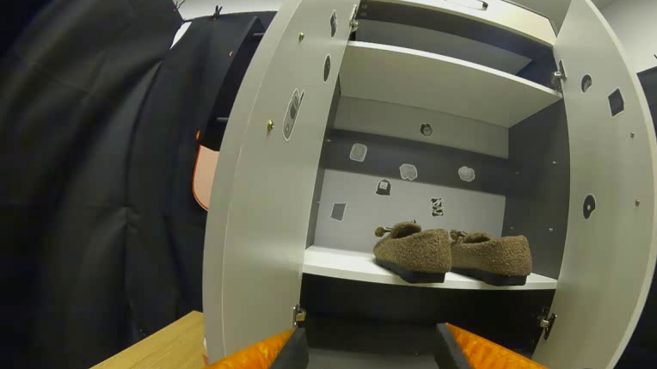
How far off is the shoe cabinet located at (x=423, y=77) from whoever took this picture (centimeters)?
56.0
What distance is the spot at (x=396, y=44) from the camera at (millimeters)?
680
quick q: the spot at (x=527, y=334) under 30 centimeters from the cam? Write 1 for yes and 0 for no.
0
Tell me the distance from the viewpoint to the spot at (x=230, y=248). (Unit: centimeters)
15.8
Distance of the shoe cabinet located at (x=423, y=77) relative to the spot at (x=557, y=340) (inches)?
27.0
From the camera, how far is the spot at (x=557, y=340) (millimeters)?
284
